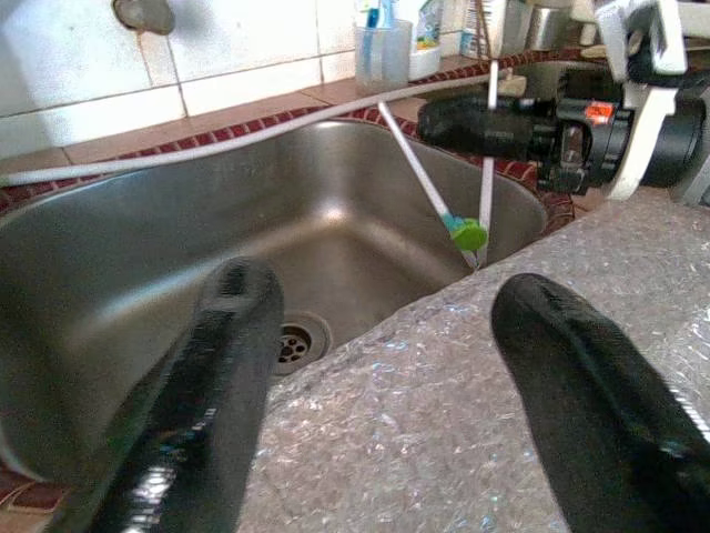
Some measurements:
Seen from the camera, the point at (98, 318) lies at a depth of 0.437 meters.
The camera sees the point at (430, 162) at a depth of 0.475 meters.
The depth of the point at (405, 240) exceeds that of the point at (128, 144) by 0.085 meters.
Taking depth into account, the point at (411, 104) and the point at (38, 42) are 0.384 meters apart.
